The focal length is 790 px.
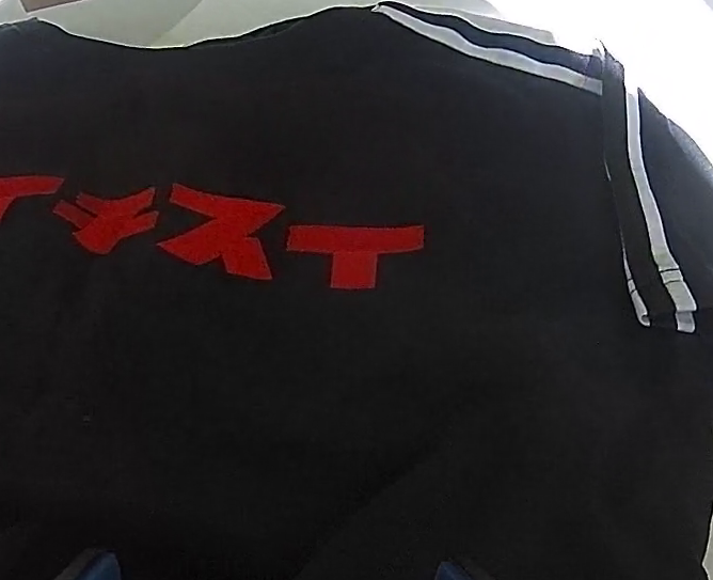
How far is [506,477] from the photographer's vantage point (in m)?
0.204

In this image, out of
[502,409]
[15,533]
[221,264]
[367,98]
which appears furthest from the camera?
[367,98]

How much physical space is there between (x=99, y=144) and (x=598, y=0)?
36.6 centimetres

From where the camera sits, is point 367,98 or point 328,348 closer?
point 328,348

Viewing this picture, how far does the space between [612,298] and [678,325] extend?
0.024m

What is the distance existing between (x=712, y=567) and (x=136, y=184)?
226 mm

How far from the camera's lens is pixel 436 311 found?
0.826 ft

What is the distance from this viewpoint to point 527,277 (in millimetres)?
260

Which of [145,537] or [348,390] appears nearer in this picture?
[145,537]

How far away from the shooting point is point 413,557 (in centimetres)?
18.9

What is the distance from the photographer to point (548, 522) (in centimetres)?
19.5

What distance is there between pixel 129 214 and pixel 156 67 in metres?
0.079

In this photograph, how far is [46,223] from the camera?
261mm

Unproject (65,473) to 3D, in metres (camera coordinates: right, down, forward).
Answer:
(-0.078, 0.049, 0.200)

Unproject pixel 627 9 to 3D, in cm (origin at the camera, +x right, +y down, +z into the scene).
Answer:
(18.5, -19.2, 49.6)

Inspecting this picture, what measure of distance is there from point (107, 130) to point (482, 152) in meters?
0.141

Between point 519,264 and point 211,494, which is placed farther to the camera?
point 519,264

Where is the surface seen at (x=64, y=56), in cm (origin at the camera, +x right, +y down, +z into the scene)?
(-12.2, -10.3, 31.6)

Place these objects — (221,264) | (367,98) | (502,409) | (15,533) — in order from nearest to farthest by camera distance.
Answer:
(15,533) → (502,409) → (221,264) → (367,98)

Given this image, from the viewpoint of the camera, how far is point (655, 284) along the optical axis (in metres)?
0.251

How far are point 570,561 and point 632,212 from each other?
0.135 m

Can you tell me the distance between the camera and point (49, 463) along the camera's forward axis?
0.202m

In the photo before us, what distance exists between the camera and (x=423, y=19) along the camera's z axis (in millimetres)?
353
